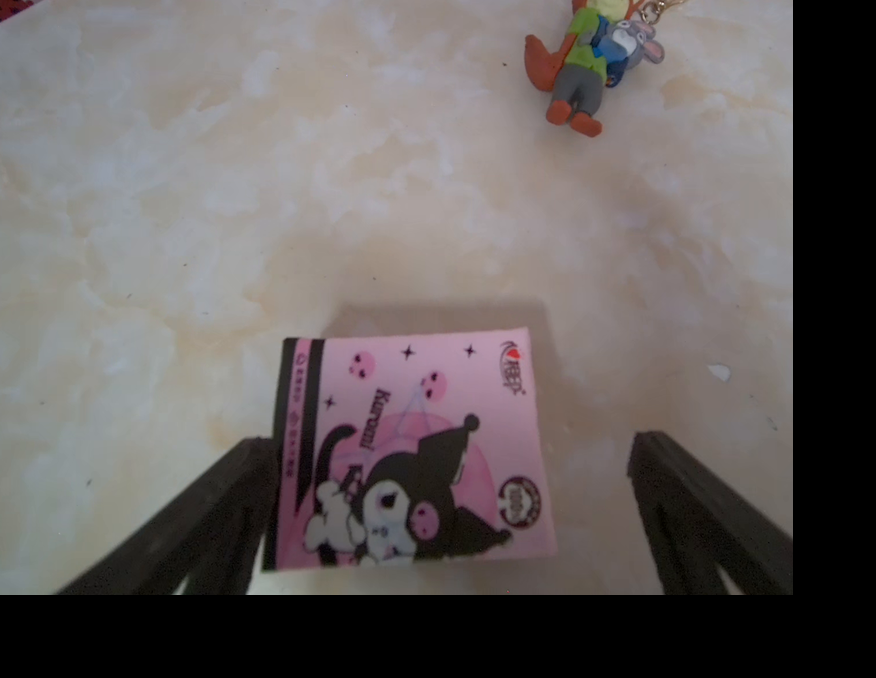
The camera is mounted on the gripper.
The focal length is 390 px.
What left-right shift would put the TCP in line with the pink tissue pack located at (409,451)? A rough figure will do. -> To line the gripper up with the pink tissue pack located at (409,451), it needs to move 0.01 meters left.
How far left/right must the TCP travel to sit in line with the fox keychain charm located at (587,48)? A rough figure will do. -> The horizontal offset in the image from the tool tip to the fox keychain charm located at (587,48) is 0.06 meters right.
